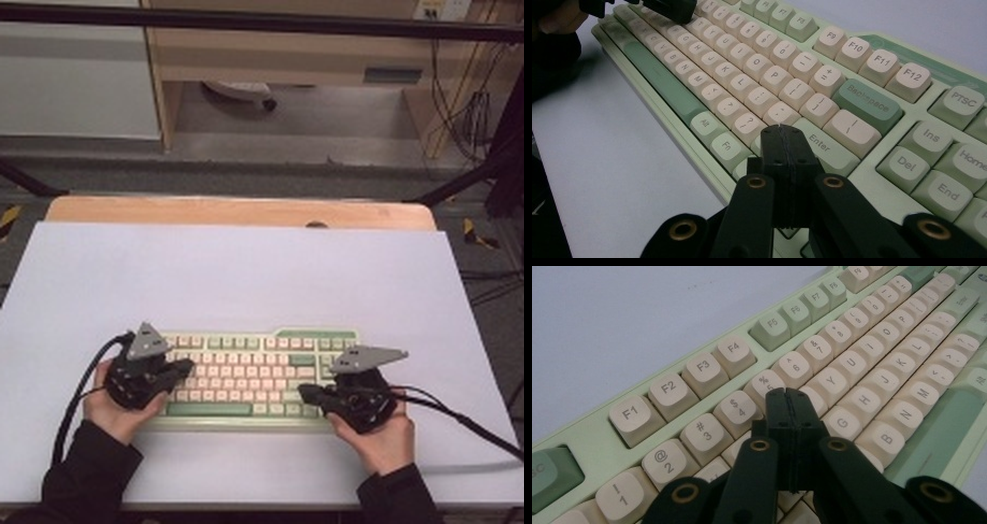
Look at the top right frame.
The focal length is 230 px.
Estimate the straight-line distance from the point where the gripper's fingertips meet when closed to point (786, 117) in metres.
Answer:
0.03

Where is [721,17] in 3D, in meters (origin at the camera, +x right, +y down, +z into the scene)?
(-0.031, -0.095, 0.197)

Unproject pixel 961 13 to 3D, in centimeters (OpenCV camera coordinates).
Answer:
(17.4, -9.9, 19.9)

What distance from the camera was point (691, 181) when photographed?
0.531 ft

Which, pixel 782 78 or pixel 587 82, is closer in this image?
pixel 782 78

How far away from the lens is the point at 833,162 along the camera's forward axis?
0.12 meters

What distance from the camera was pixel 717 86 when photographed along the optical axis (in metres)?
0.16

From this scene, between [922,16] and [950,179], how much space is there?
0.17m

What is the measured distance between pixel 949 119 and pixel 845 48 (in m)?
0.07

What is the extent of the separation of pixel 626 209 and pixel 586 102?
128 millimetres

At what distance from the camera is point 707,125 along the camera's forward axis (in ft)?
0.49

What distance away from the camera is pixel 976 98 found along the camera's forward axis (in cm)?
11.5

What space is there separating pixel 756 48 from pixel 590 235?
0.568 feet

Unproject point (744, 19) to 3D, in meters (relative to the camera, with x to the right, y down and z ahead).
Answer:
(-0.011, -0.089, 0.189)

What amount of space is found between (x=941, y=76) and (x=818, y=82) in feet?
0.23

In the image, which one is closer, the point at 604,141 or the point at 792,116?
the point at 792,116

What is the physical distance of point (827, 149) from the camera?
12.5 centimetres

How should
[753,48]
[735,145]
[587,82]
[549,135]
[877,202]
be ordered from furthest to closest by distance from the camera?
[587,82]
[549,135]
[753,48]
[735,145]
[877,202]

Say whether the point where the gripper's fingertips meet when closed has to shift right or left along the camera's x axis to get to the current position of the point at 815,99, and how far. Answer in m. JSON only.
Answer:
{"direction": "right", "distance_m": 0.026}

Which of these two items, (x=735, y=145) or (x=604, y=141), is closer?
(x=735, y=145)

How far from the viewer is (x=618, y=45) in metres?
0.22

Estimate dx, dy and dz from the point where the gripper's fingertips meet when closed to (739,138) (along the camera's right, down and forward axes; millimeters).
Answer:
(-21, -3, 31)

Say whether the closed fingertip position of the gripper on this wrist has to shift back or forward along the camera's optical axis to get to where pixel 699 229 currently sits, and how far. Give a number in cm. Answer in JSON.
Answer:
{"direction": "back", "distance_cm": 5.8}

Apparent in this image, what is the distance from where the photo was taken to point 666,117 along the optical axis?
0.553 ft

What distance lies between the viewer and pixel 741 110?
0.493ft

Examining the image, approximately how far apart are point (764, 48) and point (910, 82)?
96 millimetres

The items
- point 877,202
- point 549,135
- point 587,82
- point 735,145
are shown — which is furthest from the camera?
point 587,82
